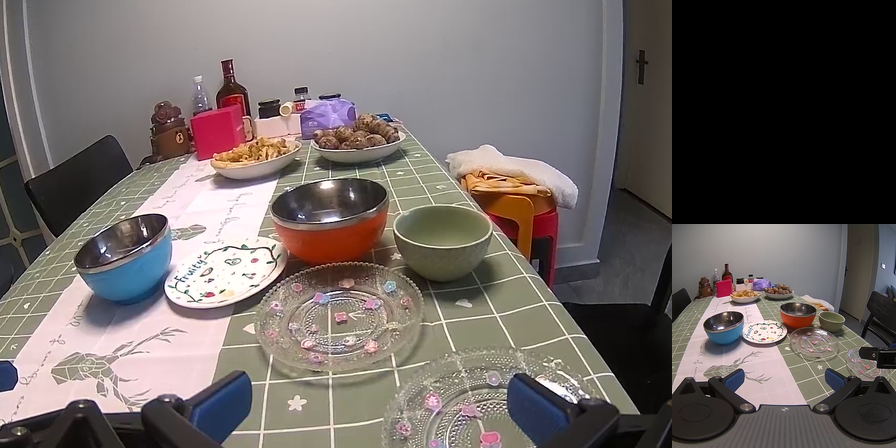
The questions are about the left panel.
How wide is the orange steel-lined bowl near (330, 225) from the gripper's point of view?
I'd estimate 11.6 centimeters.
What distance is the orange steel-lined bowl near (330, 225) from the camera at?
The orange steel-lined bowl near (330, 225) sits about 37.4 centimeters away.
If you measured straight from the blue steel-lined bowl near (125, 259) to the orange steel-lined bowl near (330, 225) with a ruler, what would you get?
roughly 22.3 centimeters
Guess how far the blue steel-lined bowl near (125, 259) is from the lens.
That's 35.4 centimeters.
